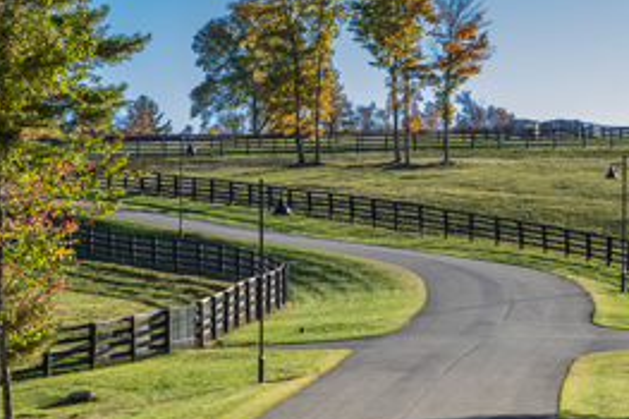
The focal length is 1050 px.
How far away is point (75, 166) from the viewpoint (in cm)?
2241

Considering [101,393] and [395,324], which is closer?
[101,393]

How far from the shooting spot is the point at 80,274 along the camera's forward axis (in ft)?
154

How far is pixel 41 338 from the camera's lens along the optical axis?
78.1ft

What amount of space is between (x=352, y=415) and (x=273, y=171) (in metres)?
56.2

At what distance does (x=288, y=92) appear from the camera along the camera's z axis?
73.6 metres

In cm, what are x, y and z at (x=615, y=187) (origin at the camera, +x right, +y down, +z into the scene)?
(1912, -142, 6526)

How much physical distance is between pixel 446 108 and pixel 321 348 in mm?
46930

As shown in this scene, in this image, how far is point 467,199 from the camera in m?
62.4

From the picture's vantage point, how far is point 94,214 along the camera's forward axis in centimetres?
2206

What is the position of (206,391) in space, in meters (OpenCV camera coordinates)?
(-2.49, 4.29, 24.99)

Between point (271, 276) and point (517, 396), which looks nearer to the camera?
point (517, 396)

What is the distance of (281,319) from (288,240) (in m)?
15.1

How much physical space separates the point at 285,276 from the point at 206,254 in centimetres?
827

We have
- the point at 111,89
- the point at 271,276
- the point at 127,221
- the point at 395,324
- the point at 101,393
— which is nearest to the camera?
the point at 111,89

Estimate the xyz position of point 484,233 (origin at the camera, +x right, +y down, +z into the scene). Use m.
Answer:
(8.83, 1.23, 54.08)

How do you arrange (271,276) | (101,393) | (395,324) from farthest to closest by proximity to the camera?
(271,276), (395,324), (101,393)

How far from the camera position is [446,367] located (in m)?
25.8

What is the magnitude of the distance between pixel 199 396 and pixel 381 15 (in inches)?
1970

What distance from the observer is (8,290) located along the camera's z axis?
22862 millimetres

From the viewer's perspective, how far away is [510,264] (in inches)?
1860

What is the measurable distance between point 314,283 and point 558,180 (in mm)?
30073
